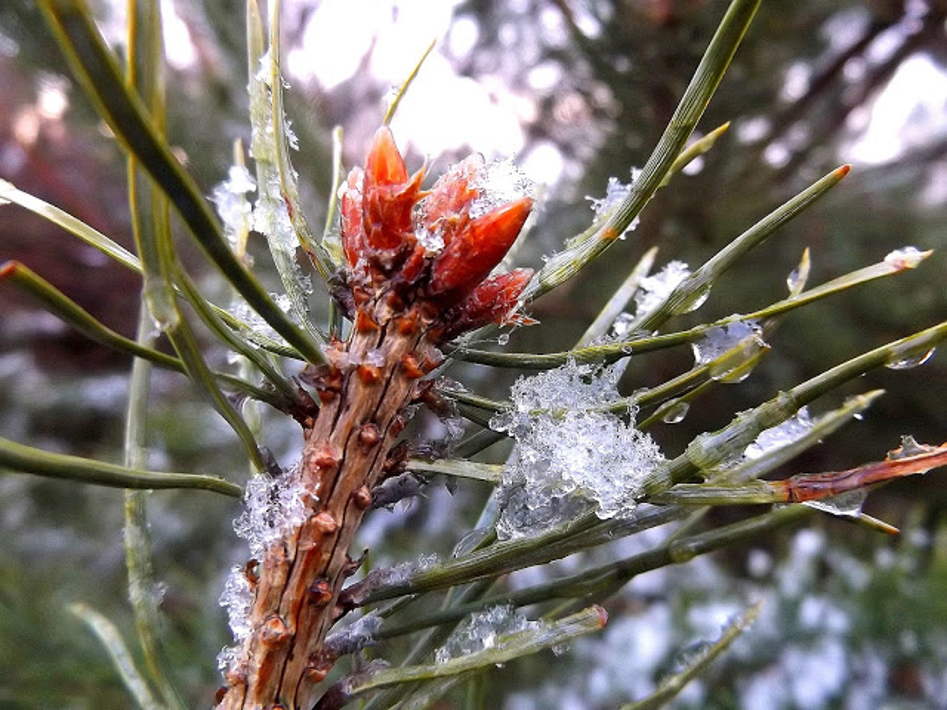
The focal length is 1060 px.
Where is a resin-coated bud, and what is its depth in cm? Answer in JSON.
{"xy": [477, 250], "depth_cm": 6.7}
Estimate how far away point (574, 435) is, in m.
0.069
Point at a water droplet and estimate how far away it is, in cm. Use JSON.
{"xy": [730, 351], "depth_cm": 6.3}
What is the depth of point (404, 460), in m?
0.071
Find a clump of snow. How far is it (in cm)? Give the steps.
Position in the image: (568, 451)
Edge pixels: (540, 531), (598, 369)
Size in the image = √((598 - 540)² + (531 - 369)²) = 172 px
Physical size ≈ 1.1 cm
Depth = focal length × physical size / size in the image = 1060 × 1.1 / 172 = 6.8 cm
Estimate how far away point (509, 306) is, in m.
0.071
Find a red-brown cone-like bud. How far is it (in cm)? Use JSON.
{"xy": [388, 200], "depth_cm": 6.7}
